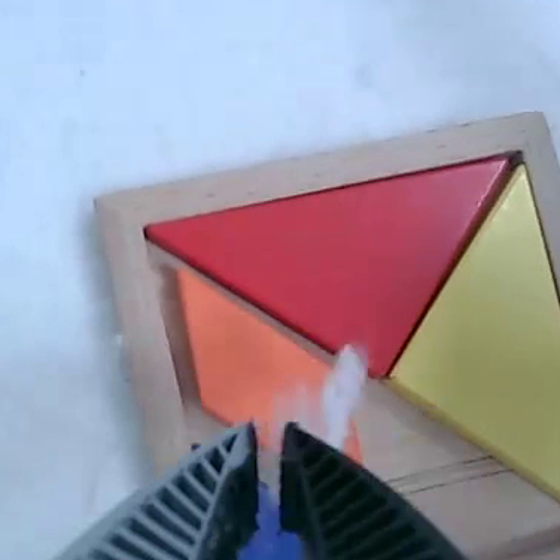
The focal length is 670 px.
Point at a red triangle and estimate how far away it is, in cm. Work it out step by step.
Pixel: (347, 265)
Endpoints: (326, 192), (355, 342)
Apparent size = √((355 - 326)² + (342 - 192)²) = 153 px
Real size ≈ 4.0 cm
Depth = focal length × real size / apparent size = 670 × 4.0 / 153 = 17.5 cm
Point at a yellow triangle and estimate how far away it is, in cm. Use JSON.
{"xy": [486, 359], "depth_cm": 17.6}
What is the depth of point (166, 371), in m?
0.17
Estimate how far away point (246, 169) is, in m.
0.18
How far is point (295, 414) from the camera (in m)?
0.17
